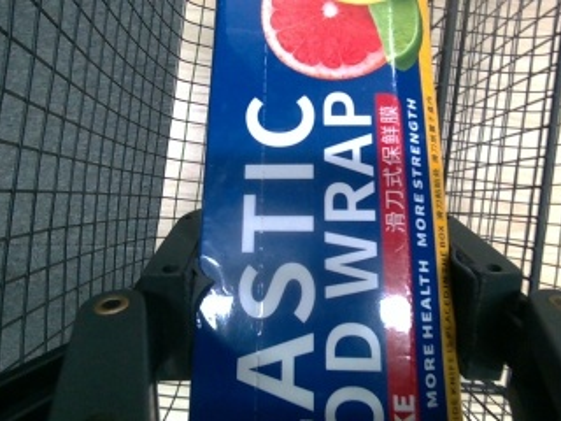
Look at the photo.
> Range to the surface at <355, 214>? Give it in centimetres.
Maybe 7.7 cm.
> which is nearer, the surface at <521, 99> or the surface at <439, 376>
That would be the surface at <439, 376>.
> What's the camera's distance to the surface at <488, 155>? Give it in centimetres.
30.7 cm, roughly.
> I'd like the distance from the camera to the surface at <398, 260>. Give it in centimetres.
The camera is 7.5 cm from the surface at <398, 260>.
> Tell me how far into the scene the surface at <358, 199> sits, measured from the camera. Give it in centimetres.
About 7.8 cm from the camera.
